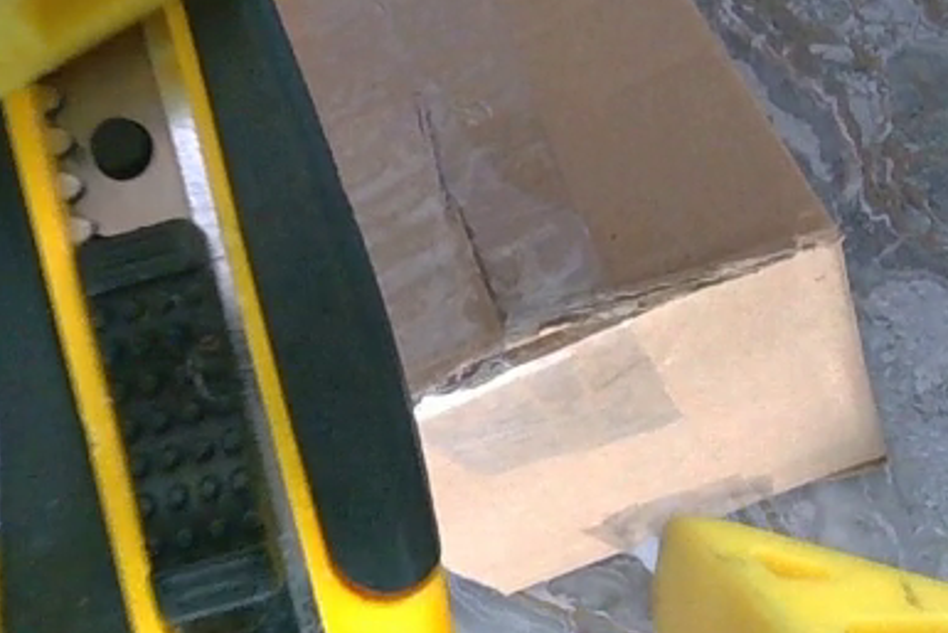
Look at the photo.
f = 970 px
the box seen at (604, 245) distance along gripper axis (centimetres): 10.3
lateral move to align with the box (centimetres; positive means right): 5.4
